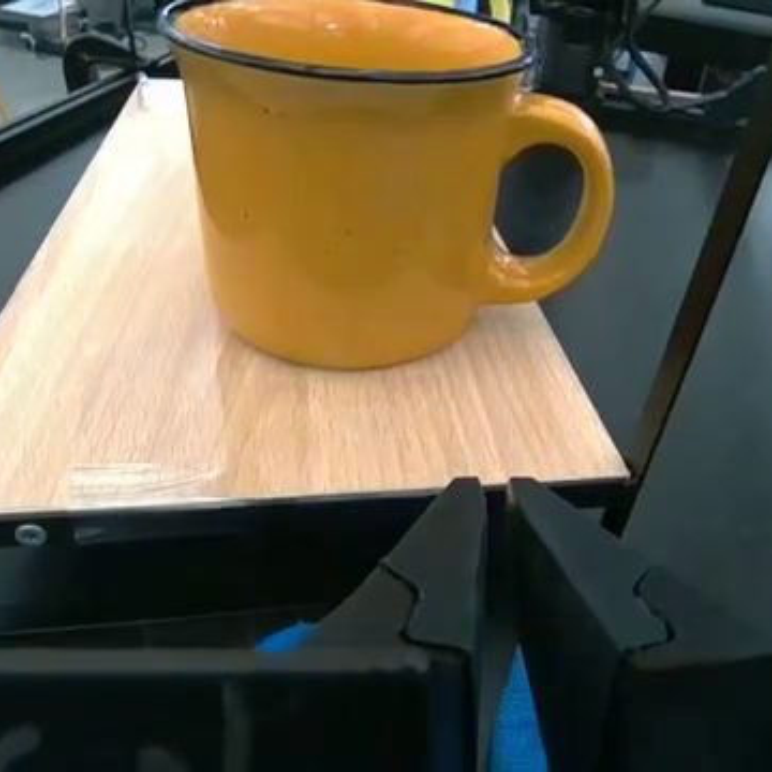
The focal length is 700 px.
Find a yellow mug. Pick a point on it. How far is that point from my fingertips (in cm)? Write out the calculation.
Where the fingertips would meet: at (496, 514), depth ≈ 11.0 cm
Yellow mug: at (363, 110), depth ≈ 17.2 cm
Forward = object depth - fingertip depth = 17.2 - 11.0 = 6.2 cm
Right of the fingertips ≈ -2.7 cm
Down from the fingertips ≈ -8.9 cm
Straight-line distance = sqrt(forward^2 + right^2 + down^2) = sqrt(6.2^2 + (-2.7)^2 + (-8.9)^2) = 11.2 cm
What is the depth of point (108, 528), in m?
0.177
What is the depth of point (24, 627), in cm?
19.6
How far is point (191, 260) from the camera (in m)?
0.278
